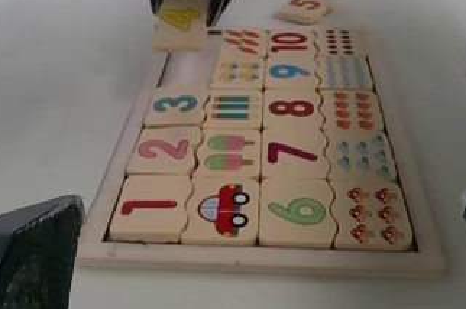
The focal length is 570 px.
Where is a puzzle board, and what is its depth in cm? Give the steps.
Position in the image: (261, 160)
Opposite edges: (117, 145), (410, 153)
Span in the image = √((410 - 117)² + (153 - 145)²) = 293 px
Real span ≈ 12.9 cm
Depth = focal length · real span / span in the image = 570 · 12.9 / 293 = 25.1 cm
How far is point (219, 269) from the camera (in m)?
0.199
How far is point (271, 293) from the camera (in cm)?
19.1
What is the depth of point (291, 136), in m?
0.254
